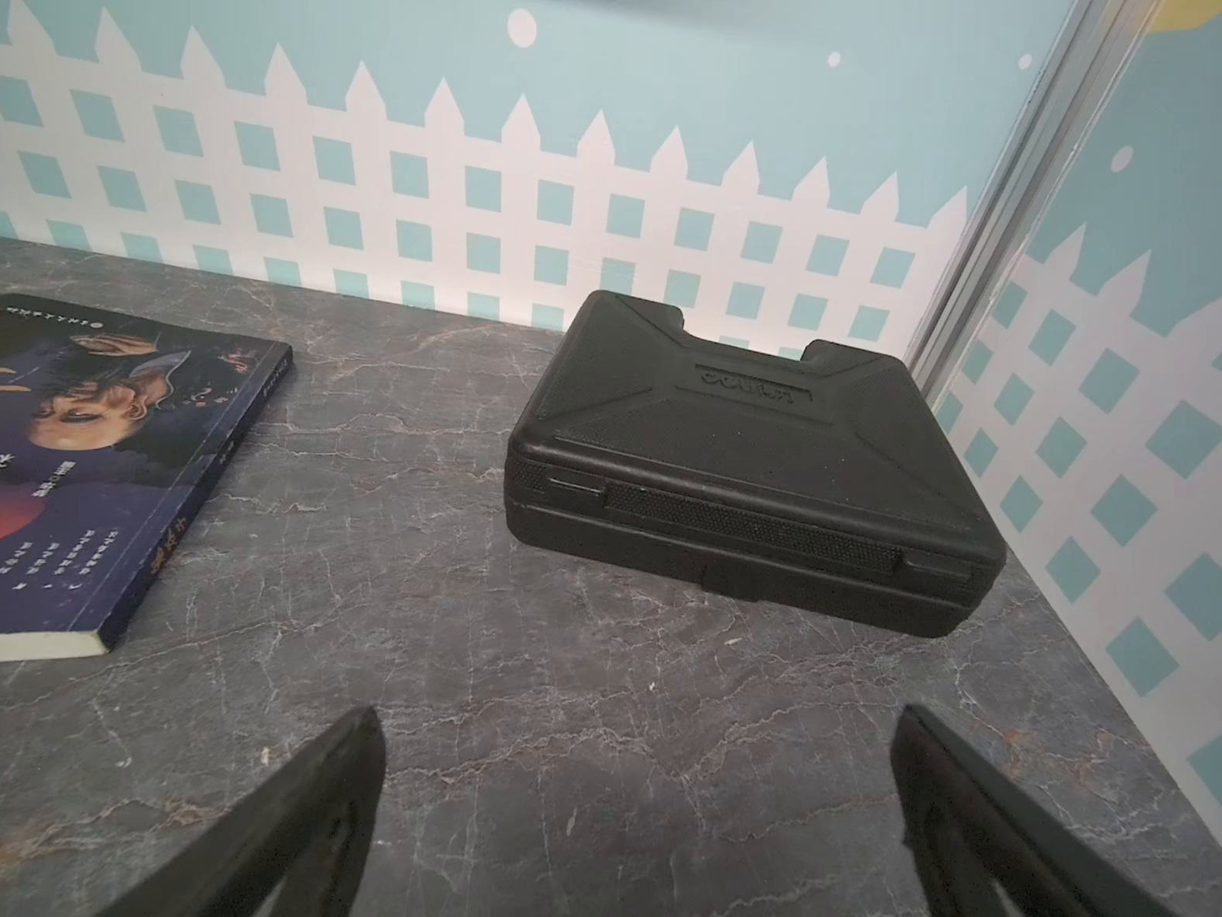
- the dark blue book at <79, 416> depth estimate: 26.0 centimetres
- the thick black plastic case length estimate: 22.3 centimetres
